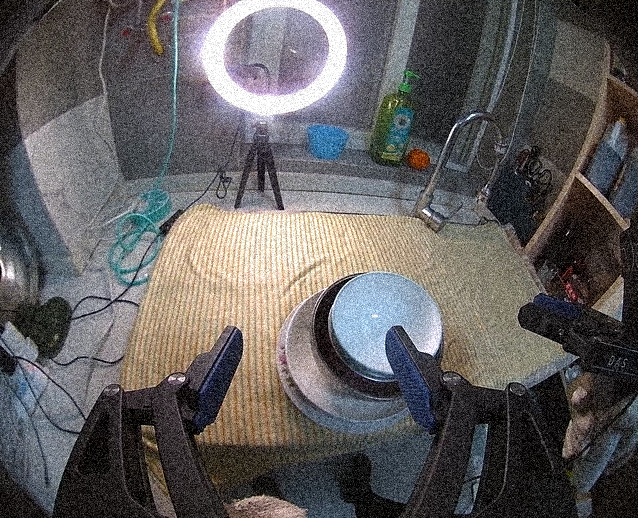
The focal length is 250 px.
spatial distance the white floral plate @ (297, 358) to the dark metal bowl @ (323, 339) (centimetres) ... 6.2
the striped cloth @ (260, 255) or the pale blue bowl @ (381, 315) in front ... pale blue bowl
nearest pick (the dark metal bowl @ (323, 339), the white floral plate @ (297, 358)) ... dark metal bowl
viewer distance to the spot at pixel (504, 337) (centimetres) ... 35.9
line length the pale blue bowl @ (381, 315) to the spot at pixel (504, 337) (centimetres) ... 34.4
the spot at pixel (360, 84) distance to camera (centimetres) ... 55.3
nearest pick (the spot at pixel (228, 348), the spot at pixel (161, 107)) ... spot at pixel (228, 348)
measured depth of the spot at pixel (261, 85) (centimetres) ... 36.5
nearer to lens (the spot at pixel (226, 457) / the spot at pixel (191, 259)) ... spot at pixel (226, 457)
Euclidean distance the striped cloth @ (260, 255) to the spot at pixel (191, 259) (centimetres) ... 12.1
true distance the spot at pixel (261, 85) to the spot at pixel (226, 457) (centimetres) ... 59.4
